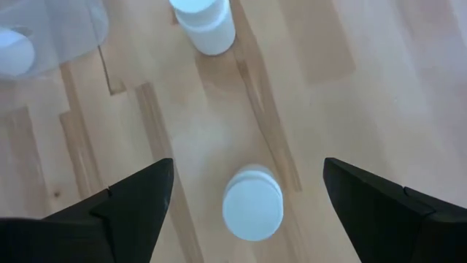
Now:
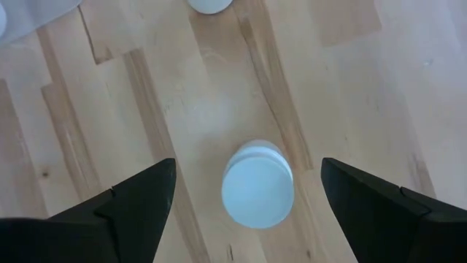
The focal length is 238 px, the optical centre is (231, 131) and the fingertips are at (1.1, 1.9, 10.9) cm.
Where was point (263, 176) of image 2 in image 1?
[257, 195]
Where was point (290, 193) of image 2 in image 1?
[280, 211]
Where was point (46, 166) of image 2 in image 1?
[58, 187]
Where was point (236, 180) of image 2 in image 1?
[235, 198]
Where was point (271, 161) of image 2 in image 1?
[265, 183]
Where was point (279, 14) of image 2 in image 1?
[272, 57]
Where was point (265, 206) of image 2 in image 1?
[259, 221]
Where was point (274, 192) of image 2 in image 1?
[267, 209]
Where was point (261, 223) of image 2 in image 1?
[255, 237]
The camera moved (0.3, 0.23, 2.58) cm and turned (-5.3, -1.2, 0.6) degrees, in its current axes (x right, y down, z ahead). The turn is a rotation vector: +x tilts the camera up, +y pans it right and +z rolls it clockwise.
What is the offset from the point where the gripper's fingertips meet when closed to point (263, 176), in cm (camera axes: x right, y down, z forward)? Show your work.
In image 1: (257, 195)
Lens distortion: small
Corrected for the turn = (257, 195) rotated by (5.3, 1.2, -0.6) degrees = (262, 172)
Shift in y = 172 - 176 = -4 px, too small to triangulate
Estimated depth ~ 11.4 cm
Right of the camera = (x - centre x) * depth / focal length = (263 - 231) * 11.4 / 238 = 1.5 cm
Down from the camera = (y - centre y) * depth / focal length = (176 - 131) * 11.4 / 238 = 2.2 cm
Offset = (right, down, depth) - fingertips = (1.5, 2.2, 11.4) - (1.1, 1.9, 10.9) = (0.4, 0.3, 0.5) cm
Between the fingers? yes
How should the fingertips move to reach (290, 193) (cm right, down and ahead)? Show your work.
In image 1: (280, 211)
Lens distortion: small
Corrected for the turn = (280, 211) rotated by (5.3, 1.2, -0.6) degrees = (285, 187)
Shift in y = 187 - 193 = -6 px, too small to triangulate
Estimated depth ~ 11.4 cm
Right of the camera = (x - centre x) * depth / focal length = (290 - 231) * 11.4 / 238 = 2.8 cm
Down from the camera = (y - centre y) * depth / focal length = (193 - 131) * 11.4 / 238 = 3.0 cm
Offset = (right, down, depth) - fingertips = (2.8, 3.0, 11.4) - (1.1, 1.9, 10.9) = (1.7, 1.1, 0.5) cm
Between the fingers? maybe
